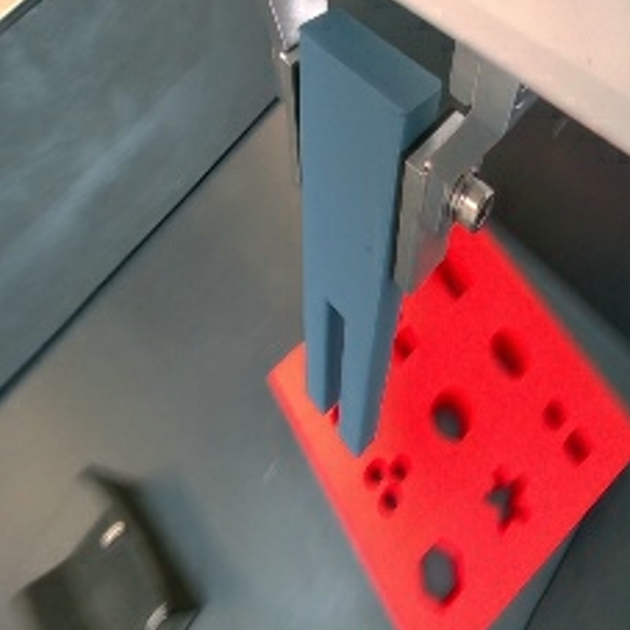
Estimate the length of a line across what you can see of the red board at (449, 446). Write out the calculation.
True span ~ 23.0 cm
Opposite edges: (346, 526), (575, 350)
Span in the image = sqrt((575 - 346)**2 + (526 - 350)**2) = 289 px
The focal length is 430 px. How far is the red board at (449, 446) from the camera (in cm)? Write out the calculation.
Depth = focal length * true span / span in the image = 430 * 23.0 / 289 = 34.2 cm
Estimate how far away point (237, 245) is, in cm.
50.7
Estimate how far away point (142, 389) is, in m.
0.463
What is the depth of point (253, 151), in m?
0.547
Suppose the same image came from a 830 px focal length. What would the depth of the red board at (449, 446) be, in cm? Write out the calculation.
Depth = focal length * true span / span in the image = 830 * 23.0 / 289 = 66.1 cm
